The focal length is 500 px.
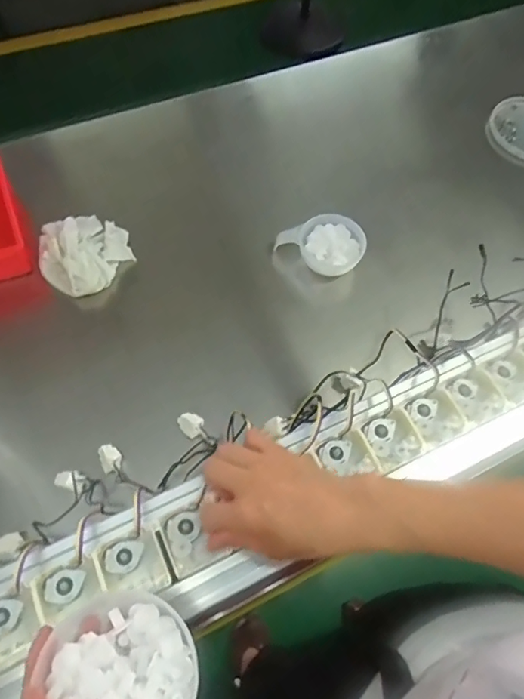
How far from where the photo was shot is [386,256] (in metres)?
0.88

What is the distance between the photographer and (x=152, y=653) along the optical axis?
0.31m

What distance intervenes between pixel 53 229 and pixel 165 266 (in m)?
0.77

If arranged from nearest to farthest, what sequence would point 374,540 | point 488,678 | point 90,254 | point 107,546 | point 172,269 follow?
point 488,678, point 374,540, point 107,546, point 90,254, point 172,269

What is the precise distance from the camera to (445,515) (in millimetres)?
351

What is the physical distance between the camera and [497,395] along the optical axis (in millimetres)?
501

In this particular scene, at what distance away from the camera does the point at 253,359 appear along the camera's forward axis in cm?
157.7

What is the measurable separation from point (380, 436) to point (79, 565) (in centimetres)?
29.0

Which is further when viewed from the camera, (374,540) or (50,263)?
(50,263)

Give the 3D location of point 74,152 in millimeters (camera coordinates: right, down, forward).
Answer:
(-555, -584, 1472)

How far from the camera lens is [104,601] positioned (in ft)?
1.08

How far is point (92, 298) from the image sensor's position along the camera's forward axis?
0.71 meters

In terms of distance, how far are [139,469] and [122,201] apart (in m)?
0.80

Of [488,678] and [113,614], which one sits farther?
[113,614]

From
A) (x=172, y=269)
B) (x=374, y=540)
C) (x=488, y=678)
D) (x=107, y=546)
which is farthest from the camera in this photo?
(x=172, y=269)

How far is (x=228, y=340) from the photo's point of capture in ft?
5.06

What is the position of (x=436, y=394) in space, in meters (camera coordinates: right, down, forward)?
(0.176, 0.045, 0.500)

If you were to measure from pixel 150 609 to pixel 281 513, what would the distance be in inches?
4.26

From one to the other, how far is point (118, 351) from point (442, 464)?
1155 mm

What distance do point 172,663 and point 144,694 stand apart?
21 mm

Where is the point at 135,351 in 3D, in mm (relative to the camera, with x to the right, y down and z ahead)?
(-399, 6, 1570)

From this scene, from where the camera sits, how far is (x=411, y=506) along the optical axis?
36.0 centimetres
